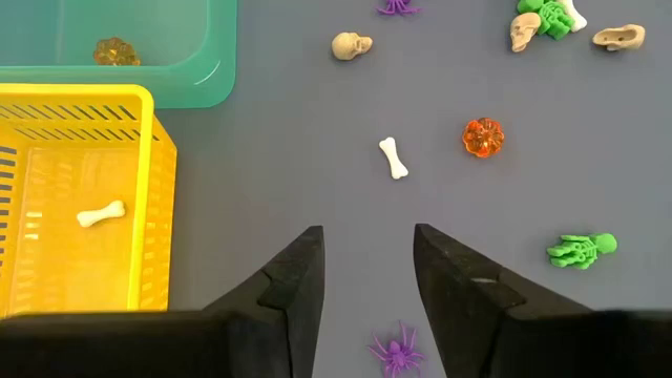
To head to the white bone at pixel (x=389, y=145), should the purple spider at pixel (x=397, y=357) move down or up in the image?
up
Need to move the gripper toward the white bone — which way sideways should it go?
right
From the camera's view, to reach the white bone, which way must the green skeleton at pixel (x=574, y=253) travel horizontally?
left
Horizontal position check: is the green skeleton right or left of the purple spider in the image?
right
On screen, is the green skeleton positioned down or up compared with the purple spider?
up
